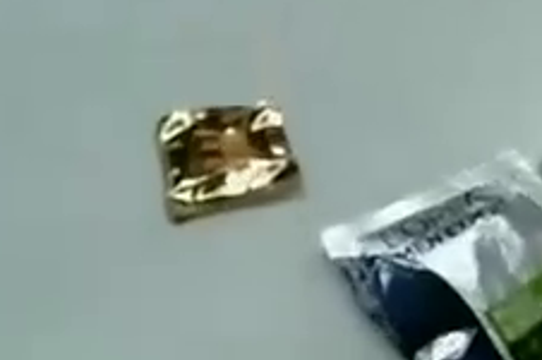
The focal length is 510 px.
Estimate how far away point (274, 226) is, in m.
0.221
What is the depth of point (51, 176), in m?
0.231
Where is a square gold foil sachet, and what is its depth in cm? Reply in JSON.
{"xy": [226, 157], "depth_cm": 24.0}
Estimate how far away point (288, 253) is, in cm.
21.3
